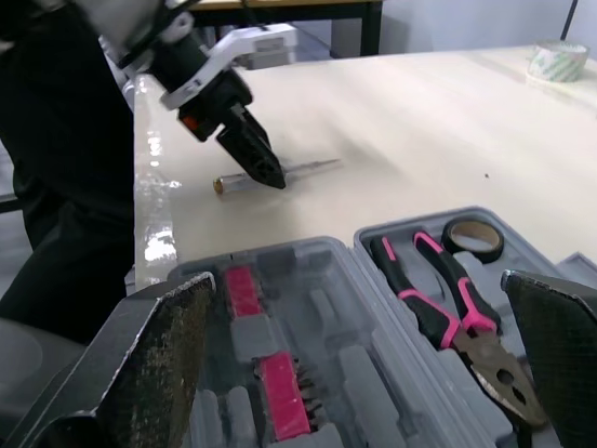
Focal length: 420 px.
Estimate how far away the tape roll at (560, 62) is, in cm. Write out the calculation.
Real size ≈ 7.0 cm
Endpoints: (534, 56), (583, 67)
Size in the image = √((583 - 534)² + (67 - 56)²) = 50 px
Depth = focal length · real size / size in the image = 420 · 7.0 / 50 = 58.8 cm
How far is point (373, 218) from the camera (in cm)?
34.4
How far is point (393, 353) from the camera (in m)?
0.227
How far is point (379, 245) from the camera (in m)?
0.294
